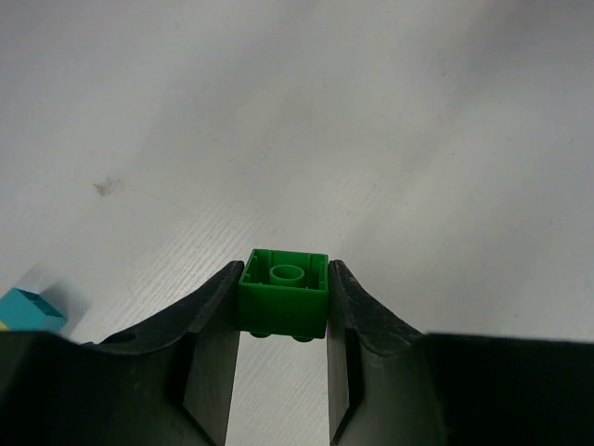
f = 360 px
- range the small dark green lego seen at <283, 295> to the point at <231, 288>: 1.8 centimetres
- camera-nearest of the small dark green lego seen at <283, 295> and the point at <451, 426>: the point at <451, 426>
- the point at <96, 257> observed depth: 26.7 centimetres
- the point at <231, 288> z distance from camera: 11.6 centimetres
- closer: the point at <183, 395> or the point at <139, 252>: the point at <183, 395>
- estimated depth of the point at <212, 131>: 27.4 centimetres
